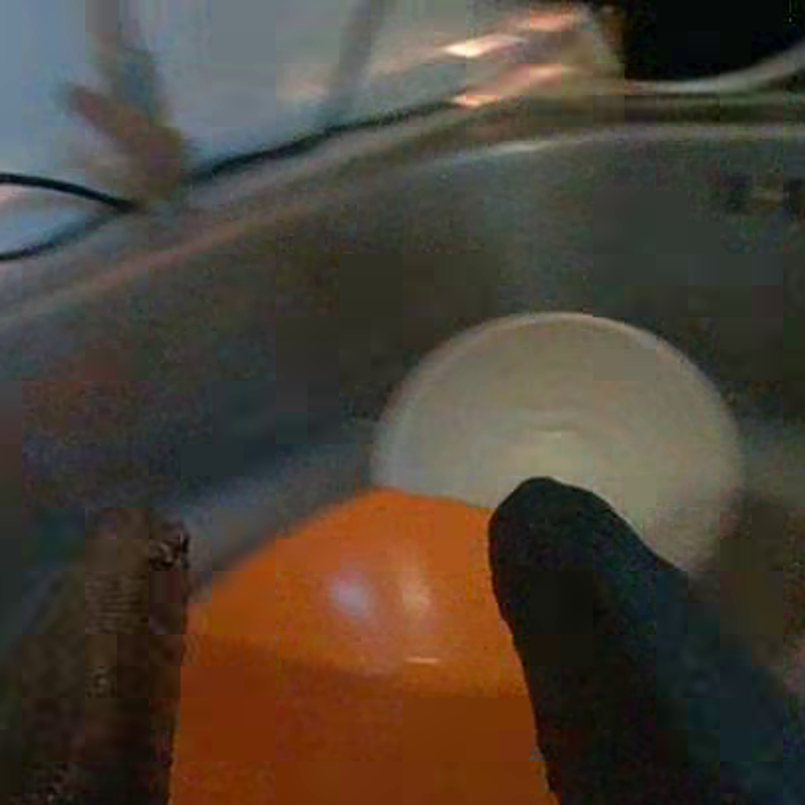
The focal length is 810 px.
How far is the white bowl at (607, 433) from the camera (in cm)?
39.4
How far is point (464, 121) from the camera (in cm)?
53.8
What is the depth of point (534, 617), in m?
0.090
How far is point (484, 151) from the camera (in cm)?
49.0
